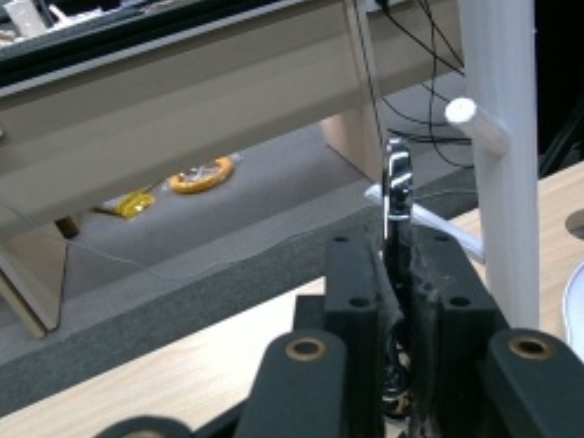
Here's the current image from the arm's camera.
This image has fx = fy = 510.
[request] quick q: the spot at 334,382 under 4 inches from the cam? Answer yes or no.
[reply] yes
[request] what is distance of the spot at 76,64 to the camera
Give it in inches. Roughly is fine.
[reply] 37 inches
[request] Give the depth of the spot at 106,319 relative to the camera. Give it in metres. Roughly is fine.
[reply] 1.58 metres
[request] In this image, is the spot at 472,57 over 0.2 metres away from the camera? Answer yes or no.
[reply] no
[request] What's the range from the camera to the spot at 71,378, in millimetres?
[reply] 1410 millimetres
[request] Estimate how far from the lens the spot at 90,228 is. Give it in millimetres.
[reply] 2123 millimetres
